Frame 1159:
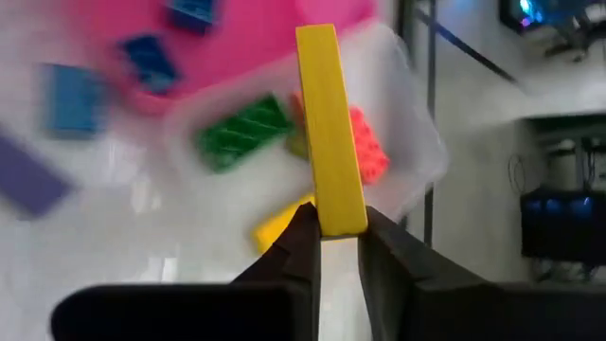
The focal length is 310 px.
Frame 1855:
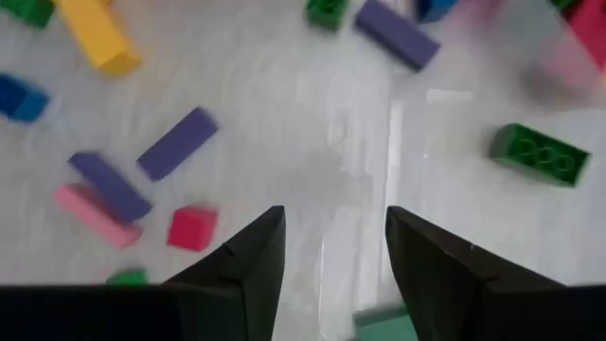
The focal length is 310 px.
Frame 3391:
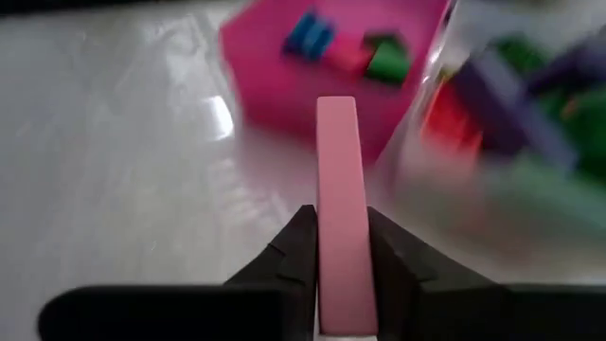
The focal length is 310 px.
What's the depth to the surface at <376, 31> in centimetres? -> 29.7cm.
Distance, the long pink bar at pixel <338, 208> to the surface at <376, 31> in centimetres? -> 26.0cm.
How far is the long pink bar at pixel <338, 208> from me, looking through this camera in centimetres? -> 9.0cm.
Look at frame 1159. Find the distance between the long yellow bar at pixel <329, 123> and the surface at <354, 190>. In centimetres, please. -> 2.2cm.
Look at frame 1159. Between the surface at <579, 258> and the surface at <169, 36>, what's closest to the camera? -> The surface at <169, 36>.
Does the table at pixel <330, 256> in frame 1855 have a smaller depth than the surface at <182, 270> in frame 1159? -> Nope.
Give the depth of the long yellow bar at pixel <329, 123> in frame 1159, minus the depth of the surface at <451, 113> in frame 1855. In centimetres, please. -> -18.2cm.
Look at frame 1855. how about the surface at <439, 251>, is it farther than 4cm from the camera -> Yep.
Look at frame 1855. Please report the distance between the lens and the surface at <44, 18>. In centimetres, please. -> 28.4cm.
